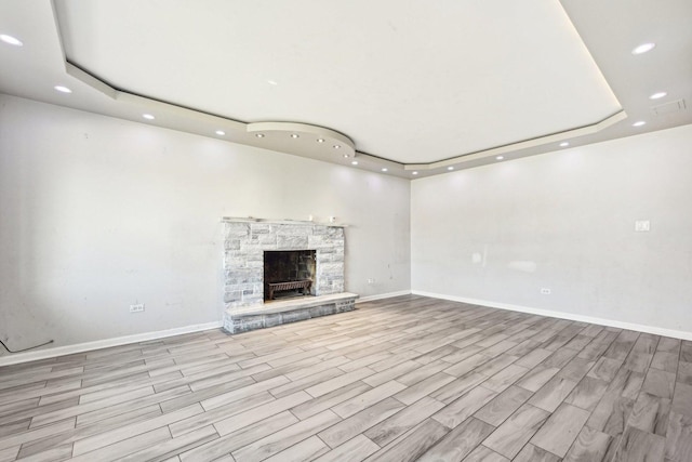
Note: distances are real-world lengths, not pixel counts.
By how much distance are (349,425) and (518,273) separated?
14.8 ft

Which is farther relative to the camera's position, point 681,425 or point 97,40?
point 97,40

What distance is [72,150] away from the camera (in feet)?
10.9

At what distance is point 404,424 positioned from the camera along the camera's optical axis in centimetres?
199

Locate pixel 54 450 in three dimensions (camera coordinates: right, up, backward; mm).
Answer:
(-1706, -1285, -1753)

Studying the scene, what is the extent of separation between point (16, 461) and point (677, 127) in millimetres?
6995

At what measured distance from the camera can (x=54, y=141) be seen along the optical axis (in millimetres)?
3236

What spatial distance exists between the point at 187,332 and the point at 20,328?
1561 millimetres

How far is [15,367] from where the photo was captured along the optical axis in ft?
9.47

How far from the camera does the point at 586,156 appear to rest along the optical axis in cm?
458

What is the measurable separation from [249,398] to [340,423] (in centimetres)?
78

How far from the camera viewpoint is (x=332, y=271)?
5434mm

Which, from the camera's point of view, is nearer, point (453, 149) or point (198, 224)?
point (198, 224)

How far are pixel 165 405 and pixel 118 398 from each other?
1.42 ft

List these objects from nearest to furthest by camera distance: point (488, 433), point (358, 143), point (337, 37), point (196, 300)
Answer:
point (488, 433)
point (337, 37)
point (196, 300)
point (358, 143)

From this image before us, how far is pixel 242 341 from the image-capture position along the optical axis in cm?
365

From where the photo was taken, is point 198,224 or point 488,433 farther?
point 198,224

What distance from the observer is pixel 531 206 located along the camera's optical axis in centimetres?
516

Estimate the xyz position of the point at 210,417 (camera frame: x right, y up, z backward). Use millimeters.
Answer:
(-942, -1291, -2078)

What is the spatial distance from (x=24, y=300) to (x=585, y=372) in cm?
555

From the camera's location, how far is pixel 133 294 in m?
3.61

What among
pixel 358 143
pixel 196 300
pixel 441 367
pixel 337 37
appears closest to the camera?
pixel 337 37

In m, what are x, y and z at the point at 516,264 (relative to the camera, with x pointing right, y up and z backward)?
(3.03, -0.60, -5.33)
